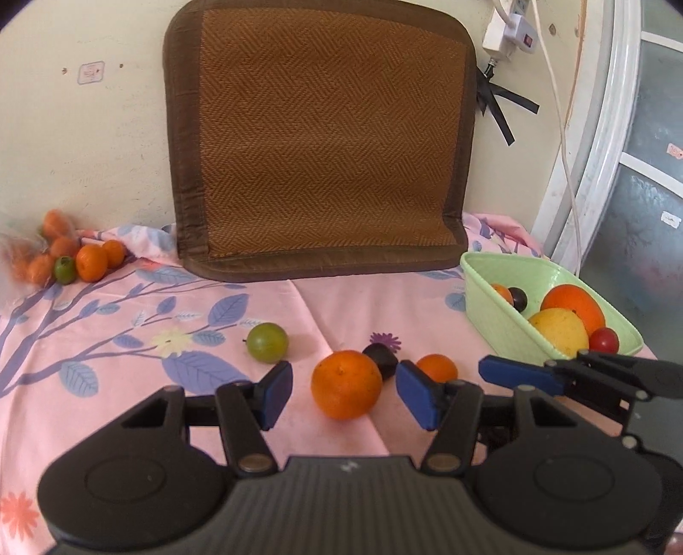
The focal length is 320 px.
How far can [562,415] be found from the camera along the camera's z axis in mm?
69

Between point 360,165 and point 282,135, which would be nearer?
point 282,135

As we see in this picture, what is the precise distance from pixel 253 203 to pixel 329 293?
147 mm

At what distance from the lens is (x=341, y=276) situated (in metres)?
0.321

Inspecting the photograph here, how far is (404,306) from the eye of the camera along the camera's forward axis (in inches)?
11.34

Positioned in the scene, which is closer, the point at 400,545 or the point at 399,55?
the point at 400,545

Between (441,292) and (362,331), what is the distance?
118 millimetres

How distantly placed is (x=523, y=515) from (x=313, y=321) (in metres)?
0.206

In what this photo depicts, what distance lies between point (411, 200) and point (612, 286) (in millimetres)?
411

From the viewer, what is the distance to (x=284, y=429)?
161 mm

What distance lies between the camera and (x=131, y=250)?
11.05 inches

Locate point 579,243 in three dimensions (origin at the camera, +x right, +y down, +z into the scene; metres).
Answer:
(0.356, -0.077, 0.394)

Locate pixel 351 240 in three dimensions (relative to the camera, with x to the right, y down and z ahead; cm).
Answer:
(0.3, -6.2, 36.9)

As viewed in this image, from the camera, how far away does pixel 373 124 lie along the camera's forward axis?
1.078ft

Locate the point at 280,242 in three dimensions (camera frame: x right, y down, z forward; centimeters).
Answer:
(-7.7, -5.7, 34.4)

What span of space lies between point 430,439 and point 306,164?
0.967ft

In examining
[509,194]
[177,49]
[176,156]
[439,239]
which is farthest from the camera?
[509,194]

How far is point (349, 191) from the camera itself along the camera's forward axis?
1.213 ft

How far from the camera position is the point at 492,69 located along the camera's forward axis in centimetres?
33.8

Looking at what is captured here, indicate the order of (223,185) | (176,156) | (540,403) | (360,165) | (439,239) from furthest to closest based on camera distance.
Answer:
(439,239) → (360,165) → (223,185) → (176,156) → (540,403)

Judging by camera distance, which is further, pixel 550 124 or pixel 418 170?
pixel 550 124

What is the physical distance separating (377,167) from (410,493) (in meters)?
0.362

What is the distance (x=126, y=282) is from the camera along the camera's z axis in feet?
0.823
